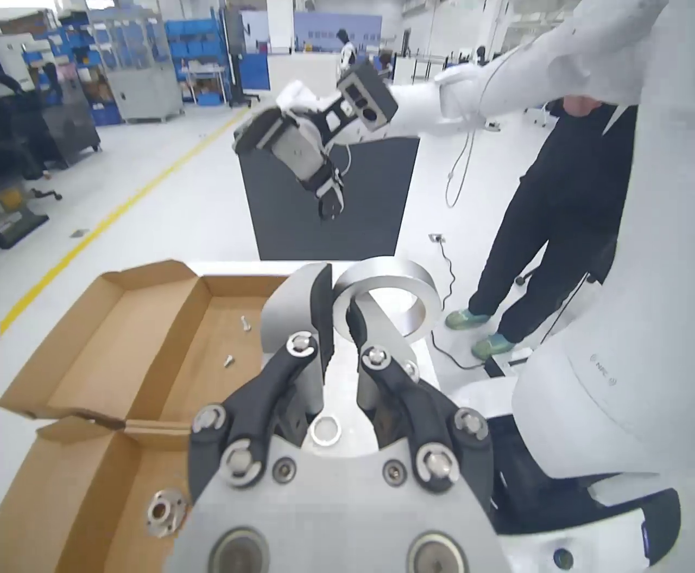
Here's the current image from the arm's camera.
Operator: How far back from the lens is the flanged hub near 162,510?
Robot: About 1.1 feet.
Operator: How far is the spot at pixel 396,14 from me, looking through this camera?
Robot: About 16.6 feet.
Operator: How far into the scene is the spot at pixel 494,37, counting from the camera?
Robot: About 16.6 feet.
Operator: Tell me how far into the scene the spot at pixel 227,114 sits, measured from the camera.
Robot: About 16.6 feet.
